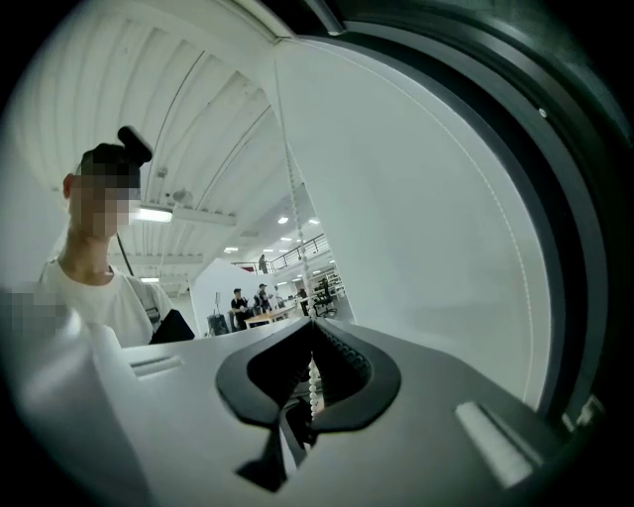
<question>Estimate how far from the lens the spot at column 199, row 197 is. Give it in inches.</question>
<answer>59.1 in.</answer>
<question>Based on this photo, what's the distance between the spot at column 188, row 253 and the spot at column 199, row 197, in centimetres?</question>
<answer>Straight line: 172.8 cm.</answer>
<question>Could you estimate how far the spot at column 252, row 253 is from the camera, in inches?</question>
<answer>Estimated at 156.9 in.</answer>
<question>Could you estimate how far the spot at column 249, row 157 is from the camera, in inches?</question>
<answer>Roughly 52.3 in from the viewpoint.</answer>
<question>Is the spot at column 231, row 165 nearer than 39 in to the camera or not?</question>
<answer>no</answer>
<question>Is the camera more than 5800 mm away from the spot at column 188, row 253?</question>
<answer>no</answer>
